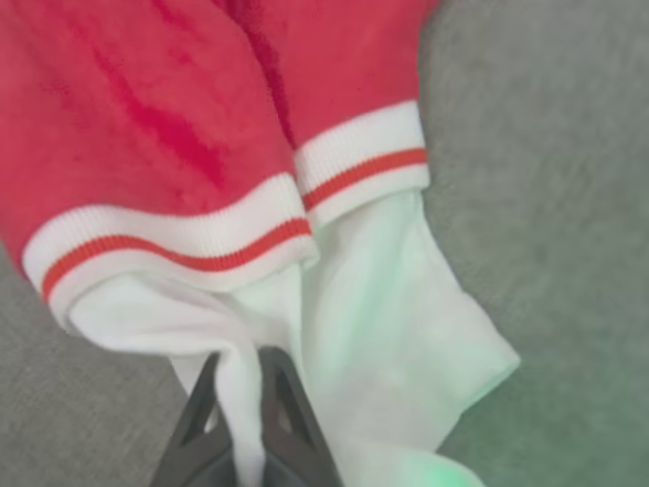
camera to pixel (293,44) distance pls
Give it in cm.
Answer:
Around 12.5 centimeters.
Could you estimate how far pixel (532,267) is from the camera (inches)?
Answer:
Around 5.0 inches.
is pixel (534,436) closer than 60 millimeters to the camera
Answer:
Nope.
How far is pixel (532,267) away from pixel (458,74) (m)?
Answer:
Around 0.048 meters.
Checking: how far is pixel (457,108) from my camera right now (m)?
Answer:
Around 0.134 meters.
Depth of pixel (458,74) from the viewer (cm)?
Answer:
Around 13.6 centimeters.
